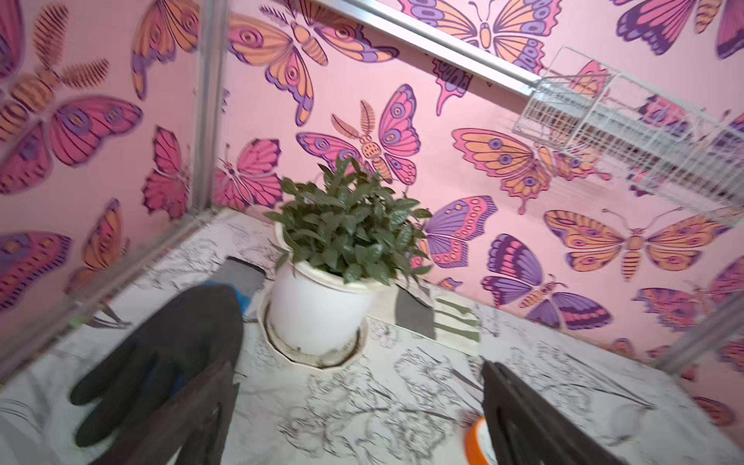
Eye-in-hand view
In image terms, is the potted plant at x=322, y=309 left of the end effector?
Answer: yes
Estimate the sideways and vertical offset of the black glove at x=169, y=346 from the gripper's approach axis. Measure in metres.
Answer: 0.198 metres left; 0.137 metres down
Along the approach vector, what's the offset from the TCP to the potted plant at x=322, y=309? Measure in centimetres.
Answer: 16.3 centimetres
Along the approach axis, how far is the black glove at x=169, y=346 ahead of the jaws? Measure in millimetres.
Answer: 128 millimetres
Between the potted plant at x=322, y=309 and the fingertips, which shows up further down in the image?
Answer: the fingertips
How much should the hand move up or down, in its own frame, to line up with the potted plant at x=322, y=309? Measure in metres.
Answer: 0.123 metres down
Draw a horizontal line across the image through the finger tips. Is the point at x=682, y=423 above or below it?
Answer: below
